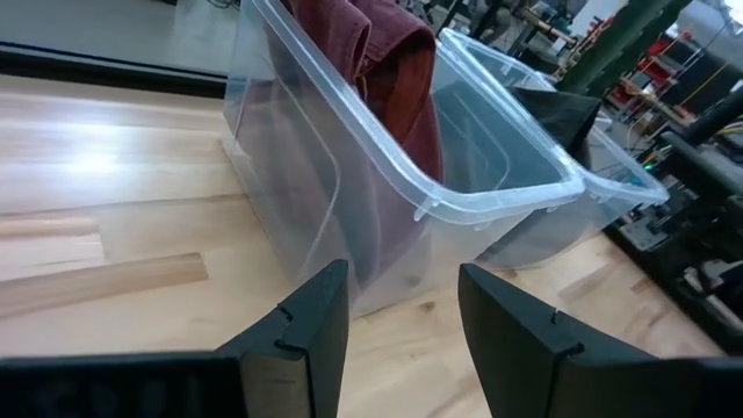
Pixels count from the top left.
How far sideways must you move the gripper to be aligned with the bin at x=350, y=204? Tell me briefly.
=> Approximately 24 mm left.
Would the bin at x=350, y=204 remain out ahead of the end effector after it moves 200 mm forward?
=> No.
